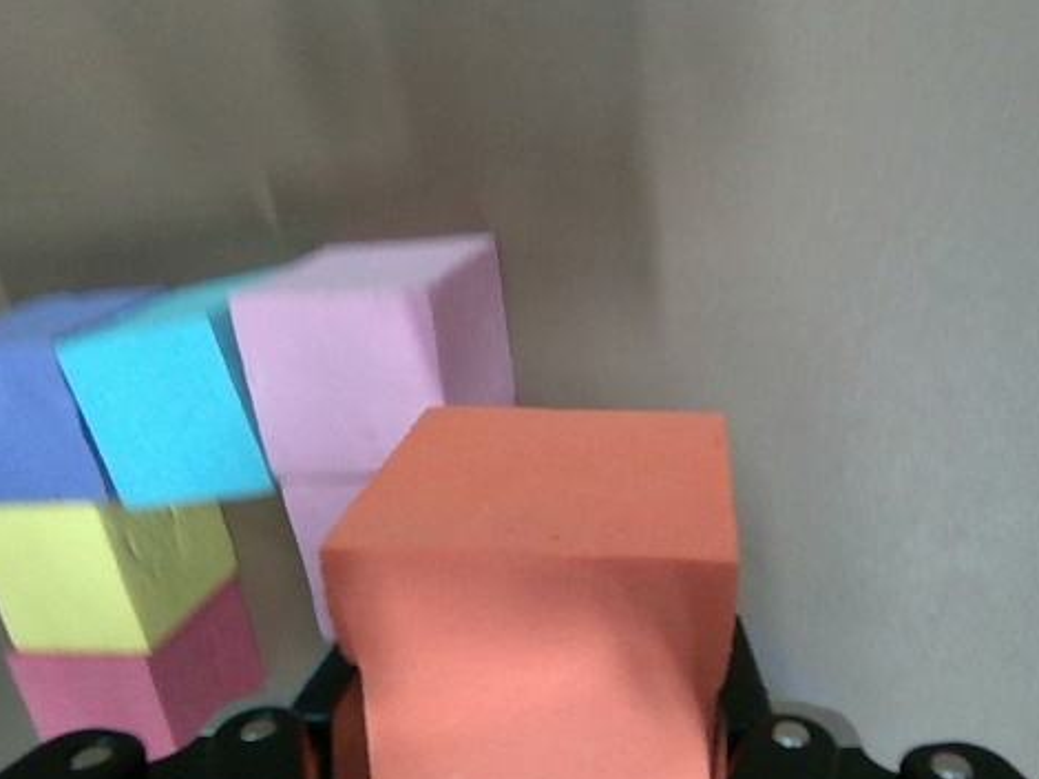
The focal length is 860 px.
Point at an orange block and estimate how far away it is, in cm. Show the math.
Position in the image: (533, 567)
Edges: (336, 634), (727, 648)
Size in the image = √((727 - 336)² + (648 - 634)²) = 391 px
Physical size ≈ 6.0 cm
Distance from the camera = focal length × physical size / size in the image = 860 × 6.0 / 391 = 13.2 cm
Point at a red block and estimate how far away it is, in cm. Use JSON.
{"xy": [164, 696], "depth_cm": 31.7}
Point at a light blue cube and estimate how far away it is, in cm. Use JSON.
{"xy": [155, 379], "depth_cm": 26.2}
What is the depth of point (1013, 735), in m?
0.31
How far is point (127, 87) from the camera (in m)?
0.30
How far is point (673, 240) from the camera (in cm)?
27.7
